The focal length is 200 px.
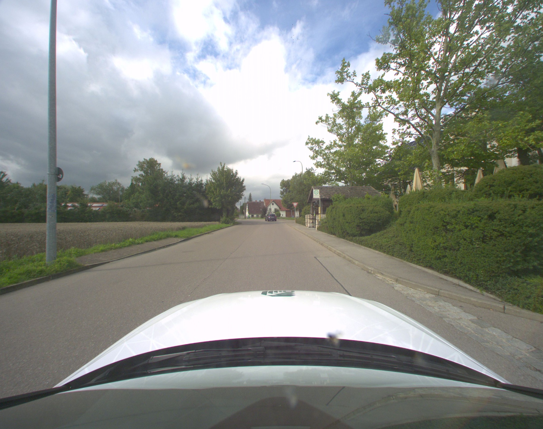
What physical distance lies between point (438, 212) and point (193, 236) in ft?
45.9

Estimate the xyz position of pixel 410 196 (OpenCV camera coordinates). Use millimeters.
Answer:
(5656, -694, 8507)

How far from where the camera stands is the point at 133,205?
36424 millimetres

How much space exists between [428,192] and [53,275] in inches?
454

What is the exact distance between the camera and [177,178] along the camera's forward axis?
3471cm

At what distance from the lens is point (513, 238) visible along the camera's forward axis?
3.17 metres

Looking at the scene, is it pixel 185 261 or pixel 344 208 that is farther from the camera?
pixel 344 208

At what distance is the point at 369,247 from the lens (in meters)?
7.65

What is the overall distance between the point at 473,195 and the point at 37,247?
12398 millimetres

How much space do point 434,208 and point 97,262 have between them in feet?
31.7

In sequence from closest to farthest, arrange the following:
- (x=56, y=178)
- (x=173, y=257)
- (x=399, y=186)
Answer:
(x=56, y=178) < (x=173, y=257) < (x=399, y=186)

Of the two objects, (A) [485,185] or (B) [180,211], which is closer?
(A) [485,185]

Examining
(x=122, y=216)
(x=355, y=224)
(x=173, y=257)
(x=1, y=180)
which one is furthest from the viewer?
(x=1, y=180)

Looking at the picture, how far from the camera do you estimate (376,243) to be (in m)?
7.08

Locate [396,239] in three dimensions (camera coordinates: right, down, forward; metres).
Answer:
(3.91, 0.84, 6.55)

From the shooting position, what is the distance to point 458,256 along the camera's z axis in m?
3.77

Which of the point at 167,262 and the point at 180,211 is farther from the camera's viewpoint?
the point at 180,211

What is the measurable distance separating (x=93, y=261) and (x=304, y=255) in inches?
278

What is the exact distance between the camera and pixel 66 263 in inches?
226

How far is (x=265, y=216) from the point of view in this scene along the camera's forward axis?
229ft

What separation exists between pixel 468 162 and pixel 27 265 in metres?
17.3

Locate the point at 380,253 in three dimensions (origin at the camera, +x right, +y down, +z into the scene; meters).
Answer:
(3.47, 1.32, 6.67)

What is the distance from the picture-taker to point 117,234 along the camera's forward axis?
32.7ft
